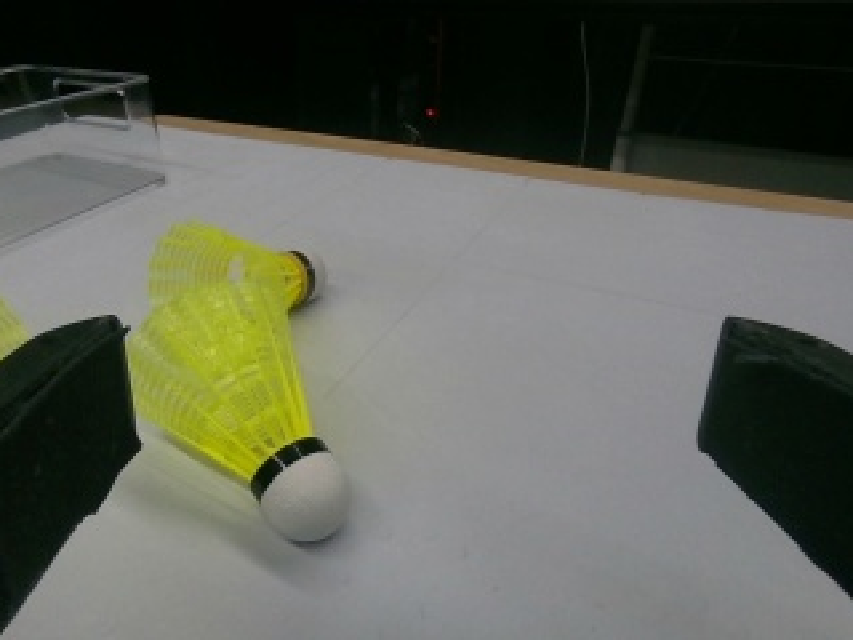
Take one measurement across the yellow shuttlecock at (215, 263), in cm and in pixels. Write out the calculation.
True size ≈ 7.9 cm
Edge pixels: (150, 261), (323, 268)
Size in pixels = √((323 - 150)² + (268 - 261)²) = 173 px
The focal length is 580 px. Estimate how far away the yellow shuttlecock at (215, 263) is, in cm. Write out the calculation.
Distance from the camera = focal length · true size / size in pixels = 580 · 7.9 / 173 = 26.5 cm
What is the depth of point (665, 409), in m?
0.223
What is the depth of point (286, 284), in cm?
25.7
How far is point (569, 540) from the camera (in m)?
0.175
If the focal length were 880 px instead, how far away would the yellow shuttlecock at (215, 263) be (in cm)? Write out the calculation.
Distance from the camera = focal length · true size / size in pixels = 880 · 7.9 / 173 = 40.2 cm
